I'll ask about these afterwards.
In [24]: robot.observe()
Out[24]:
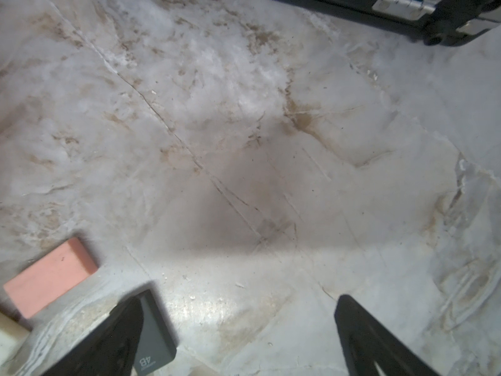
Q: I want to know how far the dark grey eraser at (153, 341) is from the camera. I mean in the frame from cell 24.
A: 13.1 centimeters
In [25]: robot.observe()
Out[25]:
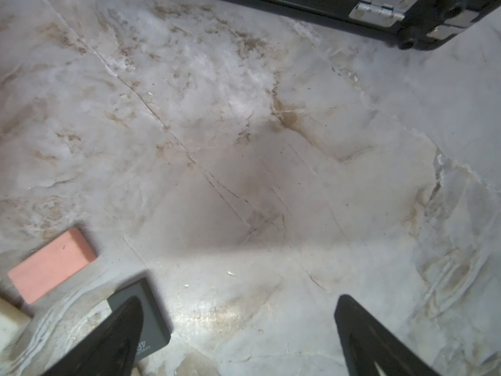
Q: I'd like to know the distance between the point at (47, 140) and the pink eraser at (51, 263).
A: 7.8 centimeters
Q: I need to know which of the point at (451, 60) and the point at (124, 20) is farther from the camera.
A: the point at (451, 60)
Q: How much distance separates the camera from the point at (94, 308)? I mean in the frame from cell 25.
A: 14.3 centimeters
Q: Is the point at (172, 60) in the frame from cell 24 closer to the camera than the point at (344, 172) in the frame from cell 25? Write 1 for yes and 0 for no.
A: 1
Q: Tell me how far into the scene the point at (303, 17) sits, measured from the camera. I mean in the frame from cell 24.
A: 15.2 centimeters
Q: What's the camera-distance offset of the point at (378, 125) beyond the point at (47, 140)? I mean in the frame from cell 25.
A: 3.6 centimeters
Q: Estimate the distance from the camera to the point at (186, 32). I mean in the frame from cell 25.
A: 15.4 centimeters
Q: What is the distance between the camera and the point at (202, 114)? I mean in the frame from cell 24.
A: 14.4 centimeters
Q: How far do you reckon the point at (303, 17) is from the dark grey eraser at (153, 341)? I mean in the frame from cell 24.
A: 22.8 centimeters
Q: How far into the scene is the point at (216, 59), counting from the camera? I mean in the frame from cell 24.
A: 14.4 centimeters
